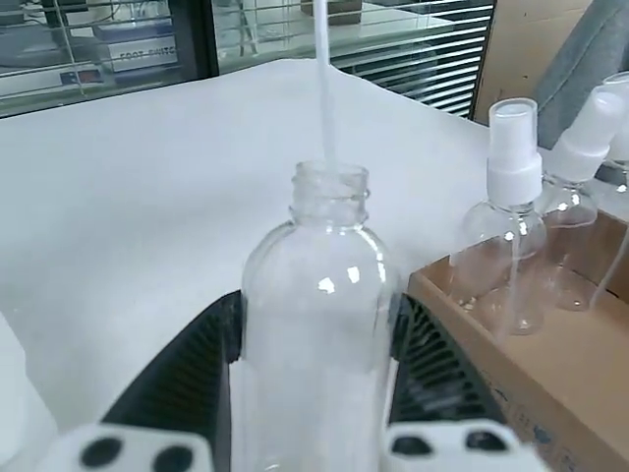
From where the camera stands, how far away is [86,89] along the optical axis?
0.744 m

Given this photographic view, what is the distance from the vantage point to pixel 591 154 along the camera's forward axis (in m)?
0.218

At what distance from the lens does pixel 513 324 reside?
28.5cm

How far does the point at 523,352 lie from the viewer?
278 mm

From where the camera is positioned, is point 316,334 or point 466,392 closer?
point 466,392

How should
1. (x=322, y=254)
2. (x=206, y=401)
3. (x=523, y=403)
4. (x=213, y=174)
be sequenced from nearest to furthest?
(x=206, y=401)
(x=322, y=254)
(x=523, y=403)
(x=213, y=174)

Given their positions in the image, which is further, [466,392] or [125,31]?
[125,31]

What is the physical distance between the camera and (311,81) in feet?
2.162

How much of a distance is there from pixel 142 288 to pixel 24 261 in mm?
105

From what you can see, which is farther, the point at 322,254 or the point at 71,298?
the point at 71,298

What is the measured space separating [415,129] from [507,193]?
36.1 centimetres

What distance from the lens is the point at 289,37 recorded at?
84.9 centimetres

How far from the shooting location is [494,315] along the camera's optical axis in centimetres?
27.6

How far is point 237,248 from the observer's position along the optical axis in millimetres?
357

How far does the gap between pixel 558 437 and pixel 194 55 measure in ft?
2.494

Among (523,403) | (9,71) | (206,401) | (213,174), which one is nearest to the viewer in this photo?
(206,401)

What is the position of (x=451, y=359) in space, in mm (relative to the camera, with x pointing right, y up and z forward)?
(30, -29, 103)

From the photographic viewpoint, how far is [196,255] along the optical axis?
0.348 m

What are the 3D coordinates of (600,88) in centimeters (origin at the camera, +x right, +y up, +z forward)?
(13.3, 7.1, 21.3)

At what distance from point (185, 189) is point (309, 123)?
194 mm

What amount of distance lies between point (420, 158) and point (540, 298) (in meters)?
0.235

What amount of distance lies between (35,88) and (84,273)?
55.8 centimetres

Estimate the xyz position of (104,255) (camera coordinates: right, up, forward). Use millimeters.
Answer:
(-169, -15, 345)
